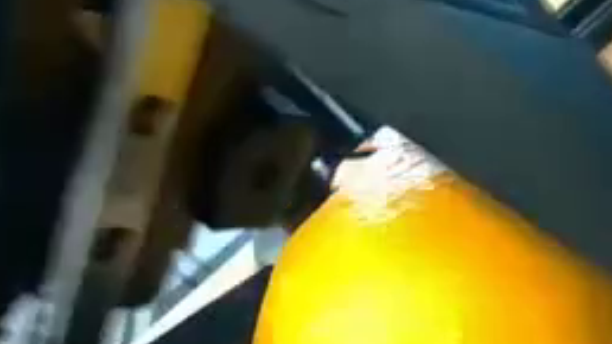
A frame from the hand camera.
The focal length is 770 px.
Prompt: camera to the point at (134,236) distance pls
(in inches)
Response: Around 4.8 in

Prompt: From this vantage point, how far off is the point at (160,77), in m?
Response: Around 0.109 m

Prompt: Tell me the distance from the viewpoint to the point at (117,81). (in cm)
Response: Around 10.7 cm

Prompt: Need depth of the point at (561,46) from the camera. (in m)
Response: Around 0.066 m

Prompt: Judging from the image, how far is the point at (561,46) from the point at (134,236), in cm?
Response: Around 7.6 cm

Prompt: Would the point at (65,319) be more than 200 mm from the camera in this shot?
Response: No

